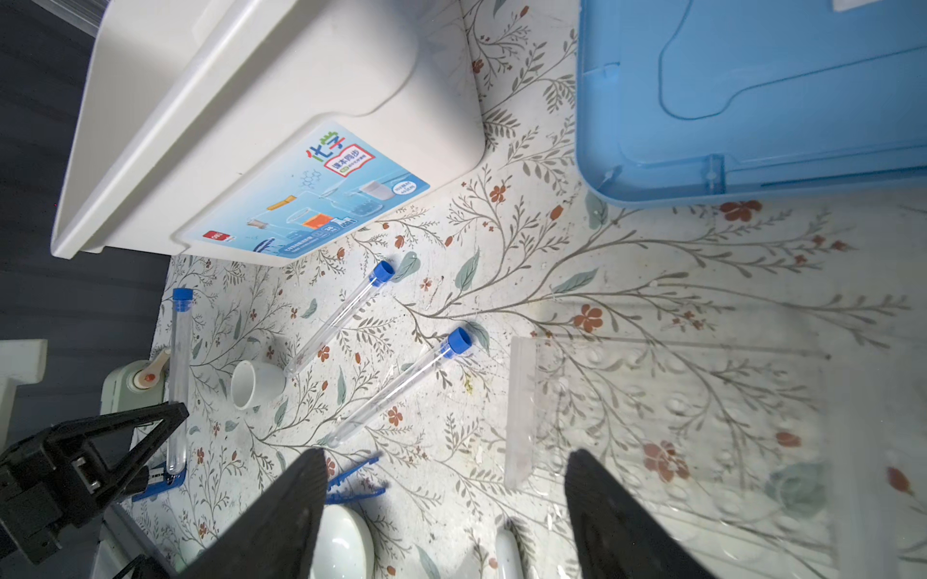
Question: From the camera's view, which way, right or left, would the gripper need to slide to meet the white cup?
Answer: left

Question: Would shifting the gripper to the right, as the camera sees it, shrink its sideways misalignment with the white cup?
Answer: no

Question: If the photo is revealed on screen with an upward wipe, which of the white cup or the blue-capped test tube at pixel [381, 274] shows up first?
Answer: the white cup

